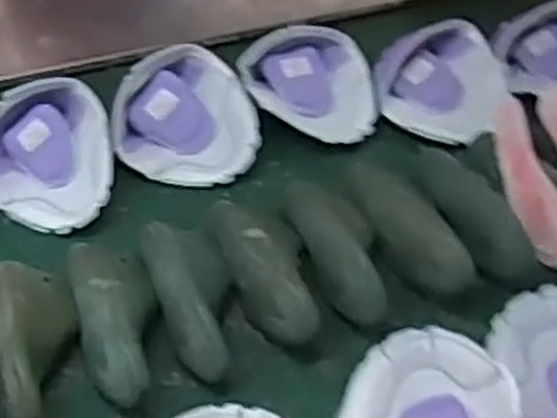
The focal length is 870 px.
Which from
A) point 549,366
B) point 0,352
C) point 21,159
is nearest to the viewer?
point 0,352

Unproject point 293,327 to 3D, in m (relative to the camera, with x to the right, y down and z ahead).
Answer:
(0.013, 0.107, 0.791)

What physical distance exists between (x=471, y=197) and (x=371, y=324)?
0.666 ft

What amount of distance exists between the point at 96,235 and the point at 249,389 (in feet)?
0.803

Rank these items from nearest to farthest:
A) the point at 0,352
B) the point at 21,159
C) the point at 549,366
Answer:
the point at 0,352, the point at 549,366, the point at 21,159

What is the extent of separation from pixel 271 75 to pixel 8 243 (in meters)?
0.388

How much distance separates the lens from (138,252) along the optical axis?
0.878 m

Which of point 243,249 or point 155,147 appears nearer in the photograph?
point 243,249

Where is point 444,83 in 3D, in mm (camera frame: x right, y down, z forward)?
(203, -156, 1104)

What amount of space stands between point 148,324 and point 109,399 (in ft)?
0.286

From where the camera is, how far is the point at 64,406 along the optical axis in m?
0.741

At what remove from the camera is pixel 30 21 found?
1.369 meters

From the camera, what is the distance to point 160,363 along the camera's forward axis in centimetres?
79.5

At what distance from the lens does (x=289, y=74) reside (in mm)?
1076

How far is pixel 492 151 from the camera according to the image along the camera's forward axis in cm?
100.8

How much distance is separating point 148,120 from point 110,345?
1.109 feet

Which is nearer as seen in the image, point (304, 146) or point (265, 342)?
point (265, 342)

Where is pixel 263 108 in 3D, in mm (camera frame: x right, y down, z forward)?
(-18, -119, 1020)

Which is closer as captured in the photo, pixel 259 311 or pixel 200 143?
pixel 259 311

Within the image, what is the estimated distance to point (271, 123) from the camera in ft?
3.376

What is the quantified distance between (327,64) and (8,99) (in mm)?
406

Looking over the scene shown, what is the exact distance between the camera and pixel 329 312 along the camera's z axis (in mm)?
847

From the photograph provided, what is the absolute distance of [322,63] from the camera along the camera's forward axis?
1.109m
